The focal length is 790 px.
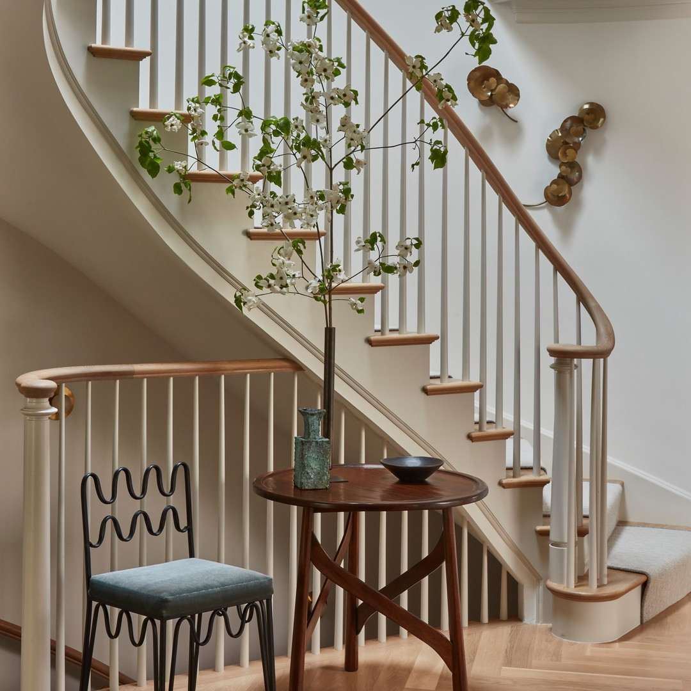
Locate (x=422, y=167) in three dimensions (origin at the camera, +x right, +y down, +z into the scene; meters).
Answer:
(0.28, -0.64, 2.82)

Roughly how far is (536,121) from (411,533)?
2193 millimetres

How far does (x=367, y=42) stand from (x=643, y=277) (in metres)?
1.95

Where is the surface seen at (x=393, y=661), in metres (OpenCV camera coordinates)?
(0.17, 1.13, 2.81)

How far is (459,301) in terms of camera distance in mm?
4156

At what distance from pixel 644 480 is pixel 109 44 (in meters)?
3.12

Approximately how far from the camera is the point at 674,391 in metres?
3.89

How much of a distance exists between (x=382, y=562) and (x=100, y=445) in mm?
1405

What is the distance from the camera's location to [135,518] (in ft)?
7.13

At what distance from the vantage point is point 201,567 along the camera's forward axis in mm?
2082

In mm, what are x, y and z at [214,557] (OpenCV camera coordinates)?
(-619, 1004, 3725)

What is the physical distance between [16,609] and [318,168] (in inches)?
99.2

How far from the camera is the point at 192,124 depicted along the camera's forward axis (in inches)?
87.4

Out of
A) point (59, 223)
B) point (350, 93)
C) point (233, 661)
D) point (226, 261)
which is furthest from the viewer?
point (233, 661)

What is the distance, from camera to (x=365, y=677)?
267 centimetres

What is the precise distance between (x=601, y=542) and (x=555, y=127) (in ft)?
7.06

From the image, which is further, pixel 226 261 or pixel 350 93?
pixel 226 261

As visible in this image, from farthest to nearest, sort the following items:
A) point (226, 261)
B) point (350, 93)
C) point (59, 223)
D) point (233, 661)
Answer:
point (233, 661)
point (59, 223)
point (226, 261)
point (350, 93)

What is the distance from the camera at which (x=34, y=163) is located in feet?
9.02

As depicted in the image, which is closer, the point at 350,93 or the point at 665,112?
the point at 350,93

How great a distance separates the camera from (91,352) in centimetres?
355

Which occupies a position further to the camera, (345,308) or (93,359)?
(93,359)

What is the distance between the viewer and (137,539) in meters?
3.55
